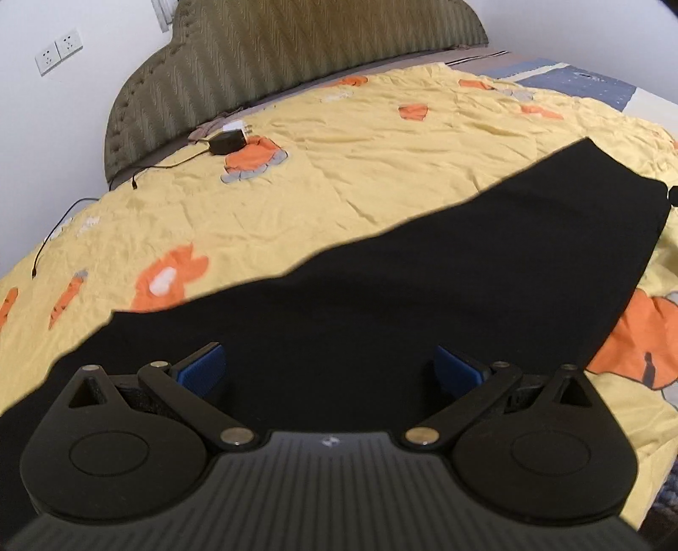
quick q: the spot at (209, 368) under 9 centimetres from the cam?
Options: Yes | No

No

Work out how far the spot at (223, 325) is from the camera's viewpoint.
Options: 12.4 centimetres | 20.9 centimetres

20.9 centimetres

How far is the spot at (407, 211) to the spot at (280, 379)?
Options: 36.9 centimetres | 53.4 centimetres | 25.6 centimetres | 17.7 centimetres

17.7 centimetres

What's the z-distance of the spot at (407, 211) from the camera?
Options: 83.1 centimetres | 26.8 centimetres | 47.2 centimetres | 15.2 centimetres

26.8 centimetres

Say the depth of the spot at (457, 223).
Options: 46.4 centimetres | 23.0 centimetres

23.0 centimetres

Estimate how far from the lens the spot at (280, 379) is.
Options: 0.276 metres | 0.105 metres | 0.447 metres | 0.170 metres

0.170 metres

